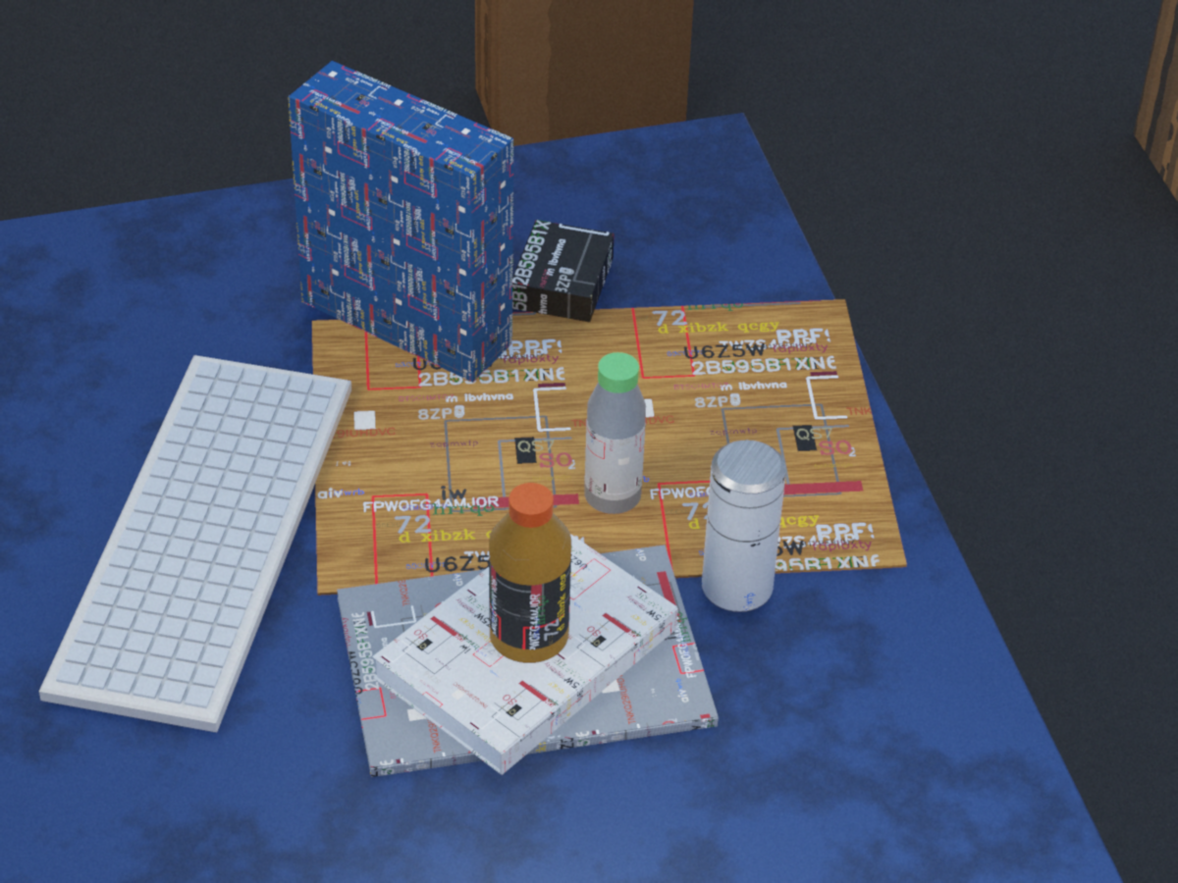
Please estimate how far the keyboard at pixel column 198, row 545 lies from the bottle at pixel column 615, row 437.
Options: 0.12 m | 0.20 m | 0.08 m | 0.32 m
0.32 m

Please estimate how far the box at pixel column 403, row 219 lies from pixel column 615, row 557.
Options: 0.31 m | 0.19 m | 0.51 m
0.31 m

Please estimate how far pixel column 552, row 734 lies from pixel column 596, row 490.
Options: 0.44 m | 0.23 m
0.23 m

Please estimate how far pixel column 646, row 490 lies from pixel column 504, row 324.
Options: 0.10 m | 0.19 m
0.19 m

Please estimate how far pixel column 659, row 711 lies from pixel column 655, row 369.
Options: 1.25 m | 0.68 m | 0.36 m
0.36 m

